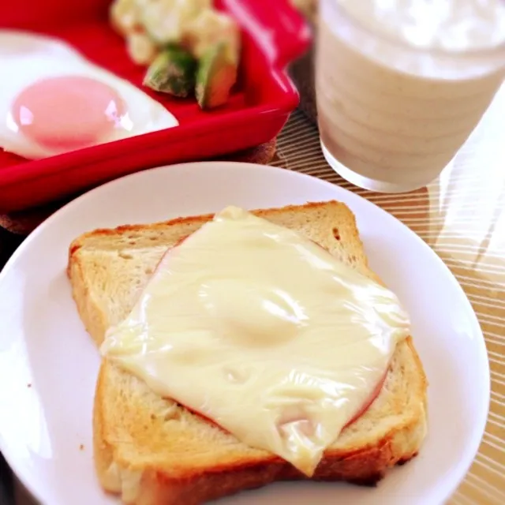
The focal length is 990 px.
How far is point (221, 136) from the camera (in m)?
0.384
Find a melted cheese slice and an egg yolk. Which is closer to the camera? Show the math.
Melted cheese slice: at (260, 334), depth ≈ 32.3 cm
Egg yolk: at (68, 112), depth ≈ 40.1 cm
Comparison: 32.3 < 40.1
Closer: melted cheese slice
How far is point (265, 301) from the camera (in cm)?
33.0
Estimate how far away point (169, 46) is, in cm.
45.3
